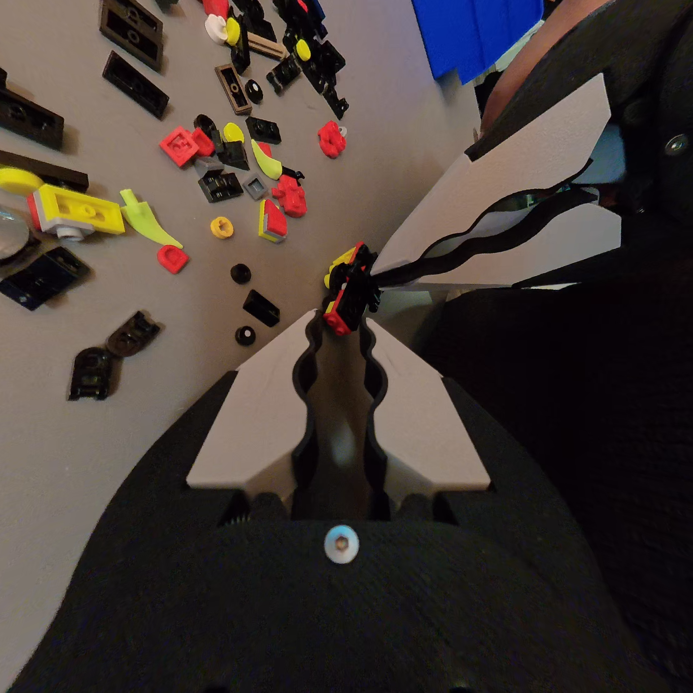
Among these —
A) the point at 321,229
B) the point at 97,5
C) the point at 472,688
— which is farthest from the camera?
the point at 321,229

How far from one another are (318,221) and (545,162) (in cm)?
10.4

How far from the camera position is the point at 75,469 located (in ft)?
0.26

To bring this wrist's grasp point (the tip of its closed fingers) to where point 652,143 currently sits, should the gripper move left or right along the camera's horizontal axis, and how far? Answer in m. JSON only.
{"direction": "right", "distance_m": 0.105}

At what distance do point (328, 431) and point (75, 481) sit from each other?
10.1 cm

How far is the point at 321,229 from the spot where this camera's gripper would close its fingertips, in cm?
5.3

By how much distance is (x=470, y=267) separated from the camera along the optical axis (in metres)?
0.13

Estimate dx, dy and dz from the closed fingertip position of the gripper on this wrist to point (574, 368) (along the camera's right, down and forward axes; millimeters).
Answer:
(142, 28, 28)

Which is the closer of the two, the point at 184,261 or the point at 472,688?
the point at 472,688

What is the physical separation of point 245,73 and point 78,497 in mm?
172

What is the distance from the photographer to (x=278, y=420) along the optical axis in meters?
0.08

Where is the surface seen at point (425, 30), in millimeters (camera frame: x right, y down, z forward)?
(81, -326, 300)

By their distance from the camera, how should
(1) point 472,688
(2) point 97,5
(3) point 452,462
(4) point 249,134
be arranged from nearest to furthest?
1. (1) point 472,688
2. (3) point 452,462
3. (2) point 97,5
4. (4) point 249,134

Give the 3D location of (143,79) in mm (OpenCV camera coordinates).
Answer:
(-64, -85, 92)

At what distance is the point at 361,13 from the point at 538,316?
0.26 m

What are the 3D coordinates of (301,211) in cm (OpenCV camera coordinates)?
(-2.2, -6.6, 14.1)

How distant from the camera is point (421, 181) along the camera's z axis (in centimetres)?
28.0

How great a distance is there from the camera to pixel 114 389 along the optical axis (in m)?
0.09

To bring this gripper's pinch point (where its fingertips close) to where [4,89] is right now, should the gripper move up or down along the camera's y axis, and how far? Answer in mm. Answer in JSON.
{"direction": "up", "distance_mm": 46}

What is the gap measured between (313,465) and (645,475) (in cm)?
15.8

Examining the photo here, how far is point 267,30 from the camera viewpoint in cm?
13.8

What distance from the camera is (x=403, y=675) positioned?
0.123 feet

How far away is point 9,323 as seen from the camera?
7.0cm

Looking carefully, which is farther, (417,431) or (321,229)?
(321,229)

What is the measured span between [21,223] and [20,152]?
0.074 feet

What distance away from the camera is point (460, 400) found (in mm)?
86

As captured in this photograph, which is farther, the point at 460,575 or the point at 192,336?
the point at 192,336
